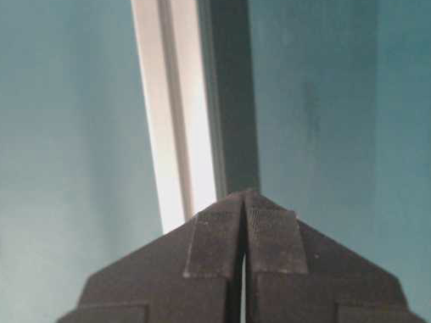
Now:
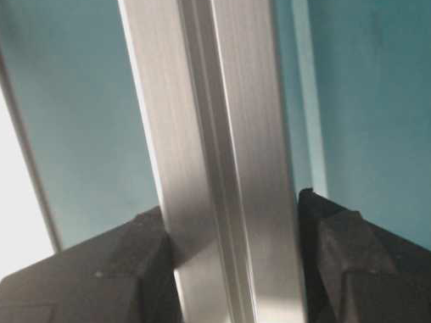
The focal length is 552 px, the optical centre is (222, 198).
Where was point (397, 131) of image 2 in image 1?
[344, 239]
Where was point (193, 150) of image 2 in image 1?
moved
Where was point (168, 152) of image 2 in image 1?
moved
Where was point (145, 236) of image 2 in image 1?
on the gripper
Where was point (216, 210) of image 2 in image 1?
moved
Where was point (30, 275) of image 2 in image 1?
on the gripper
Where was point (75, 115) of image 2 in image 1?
out of view
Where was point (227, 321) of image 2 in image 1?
out of view
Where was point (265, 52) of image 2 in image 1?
moved
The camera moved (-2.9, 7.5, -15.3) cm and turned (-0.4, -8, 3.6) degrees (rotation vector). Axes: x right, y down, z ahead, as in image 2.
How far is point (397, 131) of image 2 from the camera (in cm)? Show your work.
Match in image 1: (344, 239)
Lens distortion: small
Without the rotation = (344, 239) rotated by (0.4, 8, -3.6) degrees = (430, 226)
Shift in y = 226 − 131 = 95 px
Pixels from centre = 226 − 198 = 28 px
Depth = (focal length × move down − pixels from centre × move ahead) ÷ shift = (552 × 7.5 − 28 × (-15.3)) ÷ 95 = (4140 − (-428.4)) ÷ 95 = 4568.4 ÷ 95 = 48.1 cm
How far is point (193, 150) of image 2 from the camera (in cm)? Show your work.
Match in image 1: it moved, so can't triangulate
Estimated depth ≈ 11.4 cm
